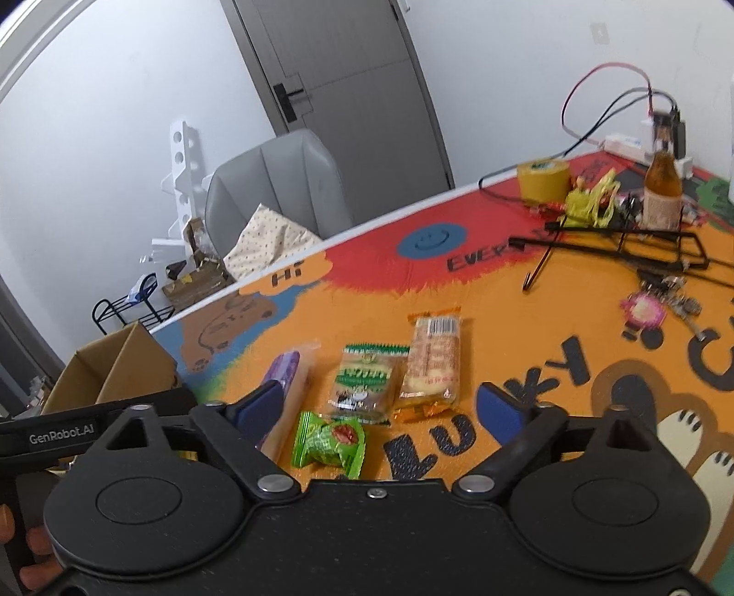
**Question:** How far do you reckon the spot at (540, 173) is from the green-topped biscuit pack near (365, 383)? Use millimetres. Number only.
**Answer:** 355

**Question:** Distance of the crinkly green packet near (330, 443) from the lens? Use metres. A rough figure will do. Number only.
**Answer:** 0.22

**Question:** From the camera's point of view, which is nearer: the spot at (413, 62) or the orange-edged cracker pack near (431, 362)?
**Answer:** orange-edged cracker pack near (431, 362)

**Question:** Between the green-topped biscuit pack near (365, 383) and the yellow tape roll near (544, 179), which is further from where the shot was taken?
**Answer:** yellow tape roll

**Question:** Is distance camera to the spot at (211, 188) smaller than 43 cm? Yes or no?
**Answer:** no

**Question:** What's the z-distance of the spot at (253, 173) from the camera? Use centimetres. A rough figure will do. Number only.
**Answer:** 101

